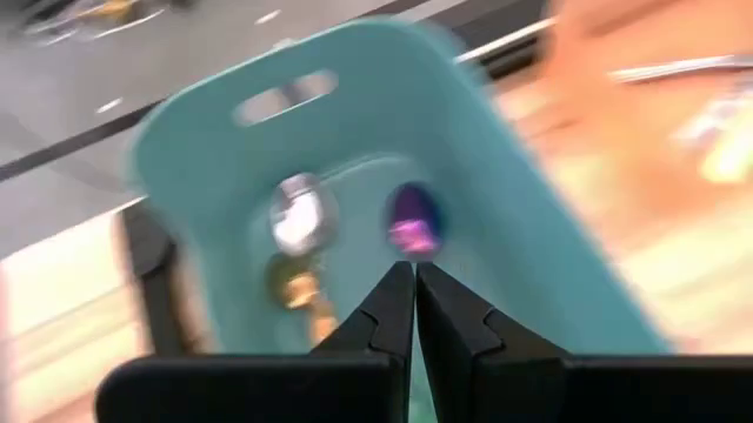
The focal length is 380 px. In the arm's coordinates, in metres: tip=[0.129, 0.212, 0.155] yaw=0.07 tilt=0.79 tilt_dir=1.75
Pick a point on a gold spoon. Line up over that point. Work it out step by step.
Gold spoon: pixel (300, 288)
Spot straight below the gripper: (422, 346)
Offset right in the picture ≈ -0.085 m
Offset up in the picture ≈ 0.040 m
Picture right, in the arm's axes = (cos(yaw), sin(yaw)) = (cos(0.07), sin(0.07)) = (0.998, 0.070)
Picture up, in the arm's axes = (-sin(yaw), cos(yaw)) = (-0.070, 0.998)
Move = offset right × picture right + offset up × picture up = -0.085 × (0.998, 0.070) + 0.040 × (-0.070, 0.998) = (-0.088, 0.034) m
Target = tip + move = (0.129, 0.212) + (-0.088, 0.034) = (0.041, 0.246) m
Length of the move = √((-0.088)² + 0.034²) = 0.094 m
Lined up before moving (within 0.02 m)? 0.094 ≥ 0.02, so no
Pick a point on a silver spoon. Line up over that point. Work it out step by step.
Silver spoon: pixel (297, 214)
Spot straight below the gripper: (422, 346)
Offset right in the picture ≈ -0.089 m
Offset up in the picture ≈ 0.092 m
Picture right, in the arm's axes = (cos(yaw), sin(yaw)) = (cos(0.07), sin(0.07)) = (0.998, 0.070)
Picture up, in the arm's axes = (-sin(yaw), cos(yaw)) = (-0.070, 0.998)
Move = offset right × picture right + offset up × picture up = -0.089 × (0.998, 0.070) + 0.092 × (-0.070, 0.998) = (-0.095, 0.086) m
Target = tip + move = (0.129, 0.212) + (-0.095, 0.086) = (0.034, 0.298) m
Length of the move = √((-0.095)² + 0.086²) = 0.128 m
Lined up before moving (within 0.02 m)? 0.128 ≥ 0.02, so no
